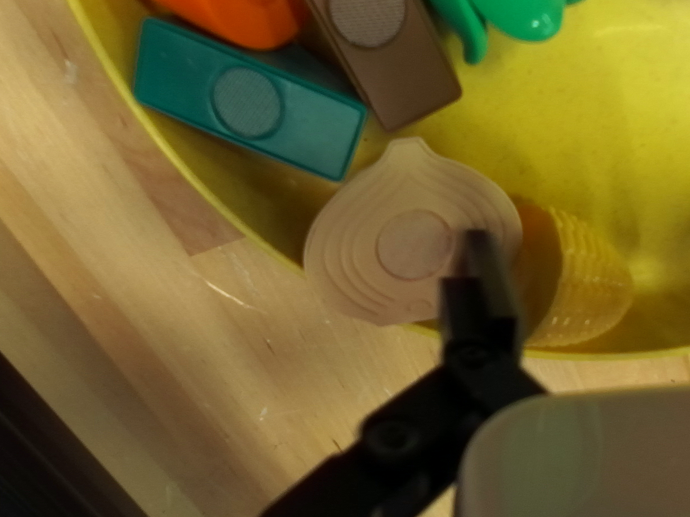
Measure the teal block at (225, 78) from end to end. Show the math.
True size: about 5.0 cm
Endpoints: (139, 45), (361, 131)
Size in the image = sqrt((361 - 139)^2 + (131 - 45)^2) = 238 px
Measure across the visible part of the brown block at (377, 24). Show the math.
True size: about 2.1 cm
Endpoints: (331, 48), (423, 2)
Size in the image = sqrt((423 - 331)^2 + (48 - 2)^2) = 103 px
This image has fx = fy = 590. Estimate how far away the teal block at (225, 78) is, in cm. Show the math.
Distance = focal length * true size / size in the image = 590 * 5.0 / 238 = 12.4 cm
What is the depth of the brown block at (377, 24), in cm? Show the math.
Distance = focal length * true size / size in the image = 590 * 2.1 / 103 = 12.0 cm
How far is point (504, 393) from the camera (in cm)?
9.8
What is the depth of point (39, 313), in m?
0.209
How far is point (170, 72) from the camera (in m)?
0.128
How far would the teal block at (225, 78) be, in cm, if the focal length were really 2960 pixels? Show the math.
Distance = focal length * true size / size in the image = 2960 * 5.0 / 238 = 62.2 cm
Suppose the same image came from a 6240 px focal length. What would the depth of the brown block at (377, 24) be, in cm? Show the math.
Distance = focal length * true size / size in the image = 6240 * 2.1 / 103 = 127.2 cm
